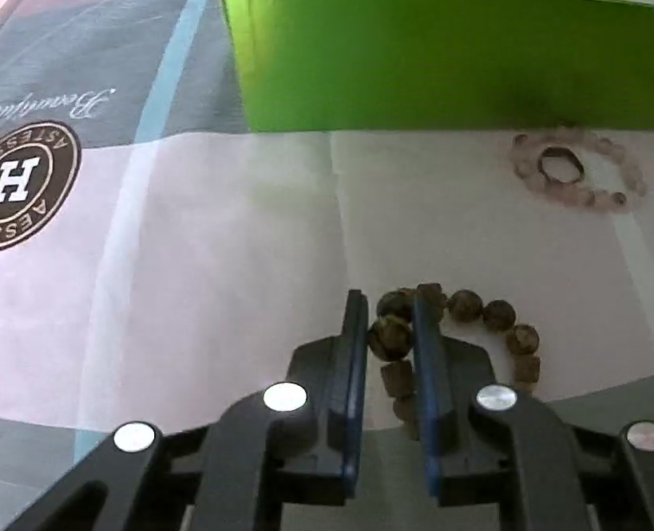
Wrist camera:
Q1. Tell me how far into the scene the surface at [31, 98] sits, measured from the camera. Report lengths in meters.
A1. 0.242 m

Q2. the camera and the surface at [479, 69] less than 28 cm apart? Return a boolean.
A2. true

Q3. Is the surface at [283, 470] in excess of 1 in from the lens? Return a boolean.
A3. true

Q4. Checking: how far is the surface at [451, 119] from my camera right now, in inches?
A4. 8.0 in

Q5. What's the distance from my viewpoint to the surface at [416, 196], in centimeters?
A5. 19.3 cm

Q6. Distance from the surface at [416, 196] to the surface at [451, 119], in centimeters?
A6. 4.2 cm

